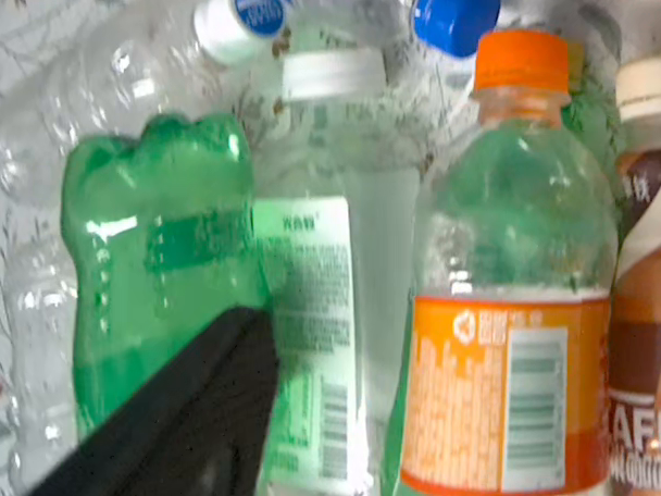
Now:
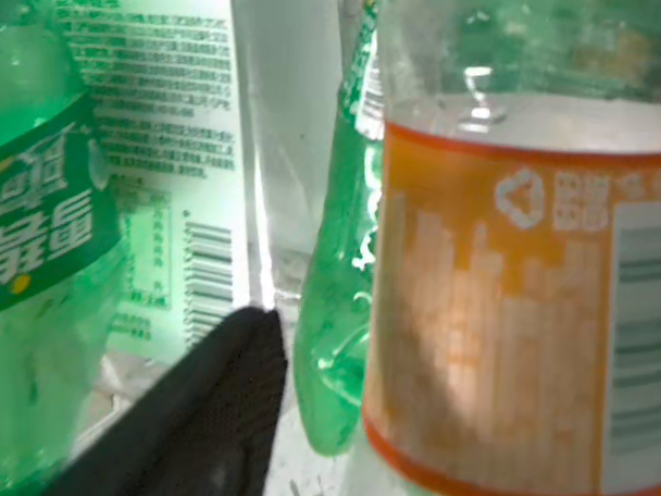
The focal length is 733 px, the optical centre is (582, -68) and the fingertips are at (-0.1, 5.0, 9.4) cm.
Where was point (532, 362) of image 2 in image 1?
[468, 415]
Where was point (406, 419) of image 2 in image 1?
[414, 454]
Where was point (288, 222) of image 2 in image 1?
[379, 390]
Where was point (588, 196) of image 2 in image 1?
[495, 324]
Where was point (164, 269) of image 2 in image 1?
[308, 418]
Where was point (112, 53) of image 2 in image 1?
[285, 273]
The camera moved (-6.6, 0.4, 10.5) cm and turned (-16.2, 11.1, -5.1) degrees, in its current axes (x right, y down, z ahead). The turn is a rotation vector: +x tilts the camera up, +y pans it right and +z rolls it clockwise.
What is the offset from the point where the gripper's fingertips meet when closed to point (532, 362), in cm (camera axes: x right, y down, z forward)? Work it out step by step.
In image 1: (468, 415)
Lens distortion: small
Without the rotation = (468, 415) rotated by (16.2, -11.1, 5.1) degrees = (309, 158)
Parallax in x = 309 - 532 = -223 px
Pixels from centre = 309 - 582 = -273 px
Depth = (focal length · move right - pixels from centre · move ahead) / parallax = (733 · (-6.6) - (-273) · 10.5) / (-223) = (-4837.8 - (-2866.5)) / (-223) = -1971.3 / (-223) = 8.8 cm
Right of the camera ≈ -0.6 cm
Down from the camera ≈ 4.9 cm
From the fingertips = (right, down, depth) - fingertips = (-0.6, 4.9, 8.8) - (-0.1, 5.0, 9.4) = (-0.5, -0.1, -0.6) cm
Would the fingertips close on that exact spot? yes
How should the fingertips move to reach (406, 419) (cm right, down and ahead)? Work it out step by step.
In image 1: (414, 454)
Lens distortion: small, but non-square pixels can throw off triangulation
Estimated depth ≈ 9.4 cm
Right of the camera ≈ -2.3 cm
Down from the camera ≈ 5.9 cm
From the fingertips = (right, down, depth) - fingertips = (-2.3, 5.9, 9.4) - (-0.1, 5.0, 9.4) = (-2.2, 0.9, 0.0) cm
Would the fingertips close on that exact spot? maybe
